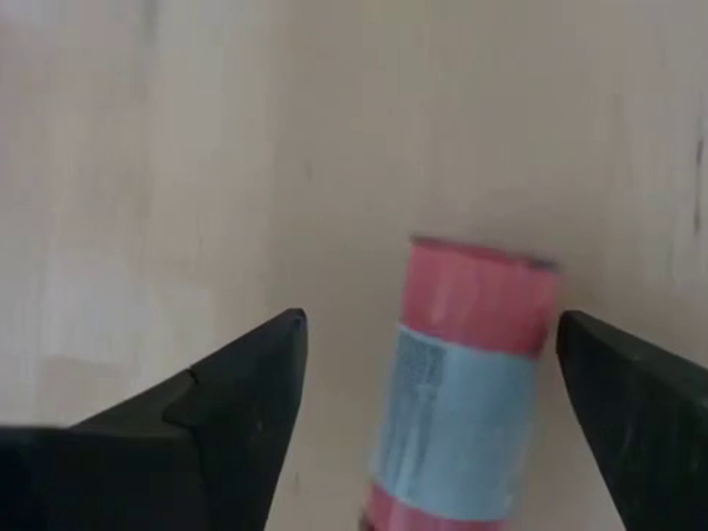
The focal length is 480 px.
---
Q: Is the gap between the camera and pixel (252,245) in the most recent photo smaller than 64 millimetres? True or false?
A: false
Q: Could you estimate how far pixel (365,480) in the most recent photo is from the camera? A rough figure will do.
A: about 133 millimetres
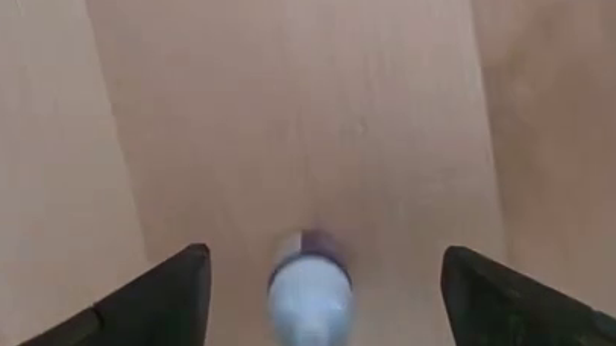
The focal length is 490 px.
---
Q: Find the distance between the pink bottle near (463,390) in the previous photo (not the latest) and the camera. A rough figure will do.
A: about 92 millimetres
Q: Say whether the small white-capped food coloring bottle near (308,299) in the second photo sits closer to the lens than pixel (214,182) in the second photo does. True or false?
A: true
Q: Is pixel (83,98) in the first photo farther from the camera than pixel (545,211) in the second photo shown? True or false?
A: true
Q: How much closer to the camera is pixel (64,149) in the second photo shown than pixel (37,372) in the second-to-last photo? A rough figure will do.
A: 50 millimetres
